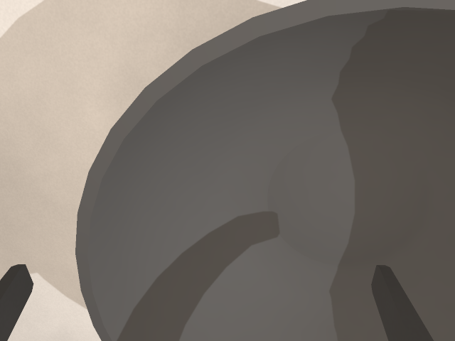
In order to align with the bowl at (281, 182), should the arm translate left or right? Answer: Right.
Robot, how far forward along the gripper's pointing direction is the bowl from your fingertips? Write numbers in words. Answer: Thirty-one millimetres.
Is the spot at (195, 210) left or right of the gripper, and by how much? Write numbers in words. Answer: Left by three millimetres.
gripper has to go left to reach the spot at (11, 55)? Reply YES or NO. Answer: YES.
